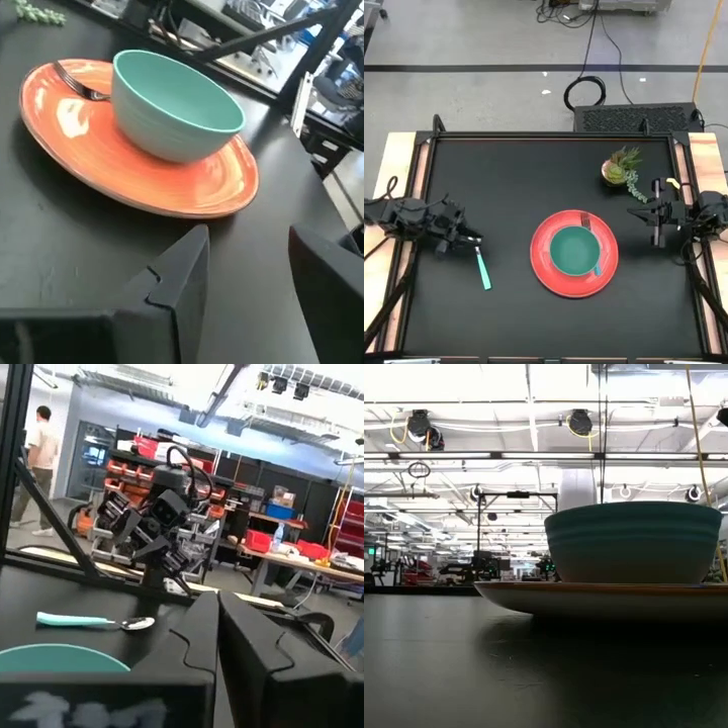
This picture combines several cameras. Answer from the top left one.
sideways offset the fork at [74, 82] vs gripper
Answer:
Left 17.6 centimetres.
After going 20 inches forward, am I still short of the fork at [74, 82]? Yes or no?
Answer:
No.
